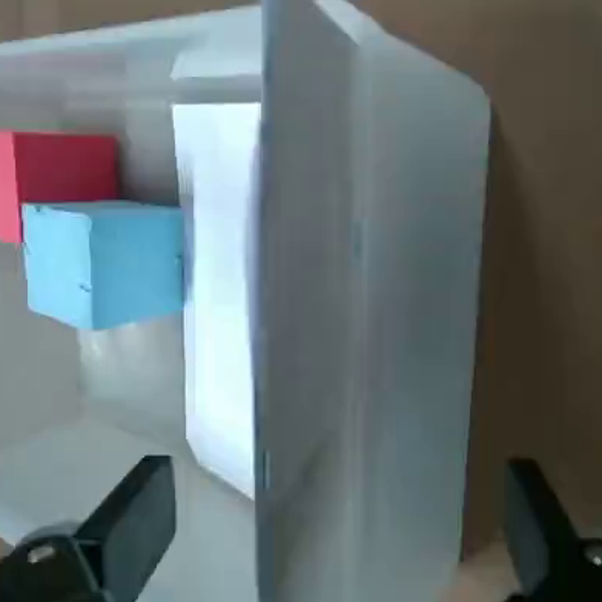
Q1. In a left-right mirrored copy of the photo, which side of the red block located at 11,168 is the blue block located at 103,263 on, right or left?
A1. Left

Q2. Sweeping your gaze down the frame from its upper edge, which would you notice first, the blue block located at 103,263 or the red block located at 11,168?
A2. The red block

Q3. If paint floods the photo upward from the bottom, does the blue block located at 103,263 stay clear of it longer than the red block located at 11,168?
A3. No

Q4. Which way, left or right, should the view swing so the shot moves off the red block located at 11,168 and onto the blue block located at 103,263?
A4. Right

